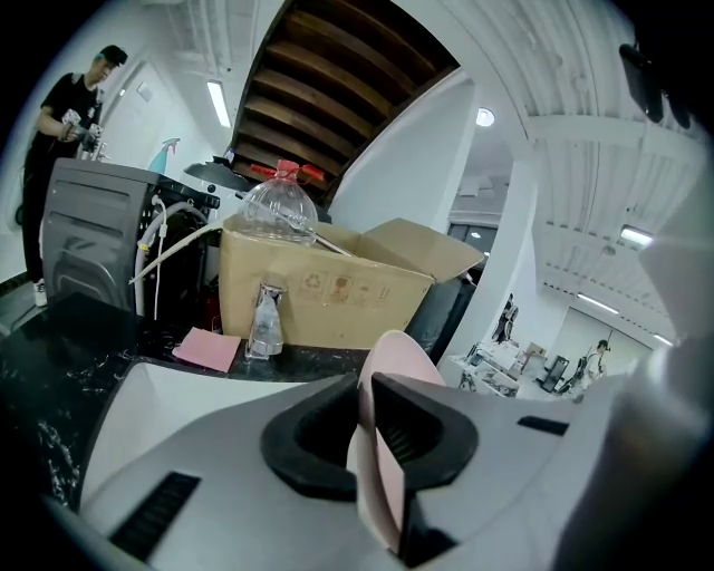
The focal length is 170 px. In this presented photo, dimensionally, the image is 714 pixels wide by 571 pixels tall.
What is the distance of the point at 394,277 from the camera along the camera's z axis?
1.372 ft

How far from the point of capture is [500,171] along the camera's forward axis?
12.077ft

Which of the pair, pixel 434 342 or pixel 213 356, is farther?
pixel 434 342

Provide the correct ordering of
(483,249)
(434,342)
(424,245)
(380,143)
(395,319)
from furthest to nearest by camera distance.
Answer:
(483,249), (380,143), (434,342), (424,245), (395,319)

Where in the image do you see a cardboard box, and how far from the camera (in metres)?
(322,293), 0.365 metres

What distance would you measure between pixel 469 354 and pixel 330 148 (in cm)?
214.4

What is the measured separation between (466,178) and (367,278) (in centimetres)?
680.2

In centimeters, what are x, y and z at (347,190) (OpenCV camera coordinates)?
(-14.2, -113.9, 180.4)

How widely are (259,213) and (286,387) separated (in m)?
0.409

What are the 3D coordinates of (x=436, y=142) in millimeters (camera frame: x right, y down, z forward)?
(493, -934, 825)

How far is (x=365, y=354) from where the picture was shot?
491 millimetres

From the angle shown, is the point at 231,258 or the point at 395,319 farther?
the point at 395,319

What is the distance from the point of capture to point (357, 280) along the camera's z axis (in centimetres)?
38.2

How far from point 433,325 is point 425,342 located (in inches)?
5.50

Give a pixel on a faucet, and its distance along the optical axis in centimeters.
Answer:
(264,322), 27.7 centimeters

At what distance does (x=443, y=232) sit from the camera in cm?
80.9

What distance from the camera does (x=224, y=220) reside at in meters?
0.292

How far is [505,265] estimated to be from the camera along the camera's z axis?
1089mm

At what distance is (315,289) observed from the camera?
1.159 ft
